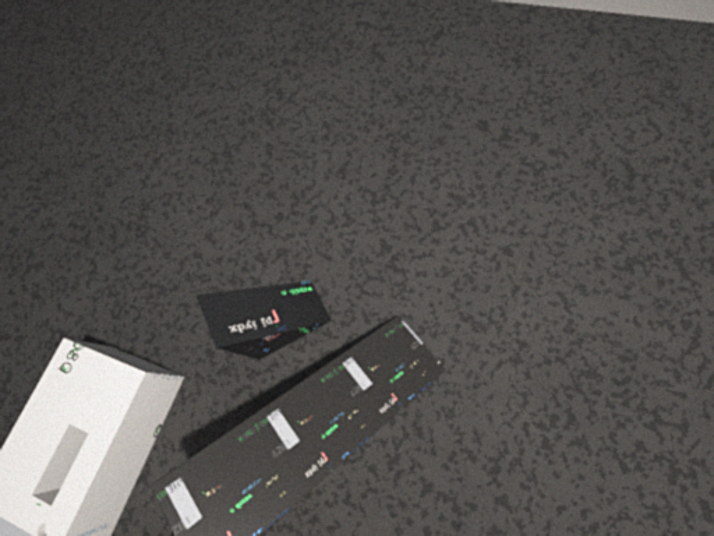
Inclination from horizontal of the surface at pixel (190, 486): 29°
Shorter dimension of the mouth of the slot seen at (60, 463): 0.020m
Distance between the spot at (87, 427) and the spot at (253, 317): 0.155m
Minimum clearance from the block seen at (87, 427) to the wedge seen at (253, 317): 0.072m
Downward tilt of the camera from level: 70°
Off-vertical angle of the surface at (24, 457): 90°
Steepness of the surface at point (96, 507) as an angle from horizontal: 90°
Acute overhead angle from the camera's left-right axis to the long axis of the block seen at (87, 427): 70°
